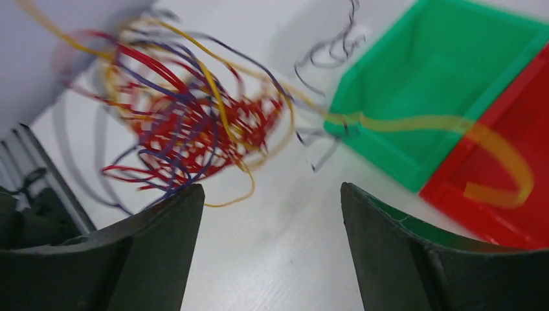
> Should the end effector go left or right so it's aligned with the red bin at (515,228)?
right
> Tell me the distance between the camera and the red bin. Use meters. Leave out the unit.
0.22
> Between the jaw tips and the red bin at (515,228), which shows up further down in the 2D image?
the red bin at (515,228)
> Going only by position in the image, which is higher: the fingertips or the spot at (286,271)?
the fingertips
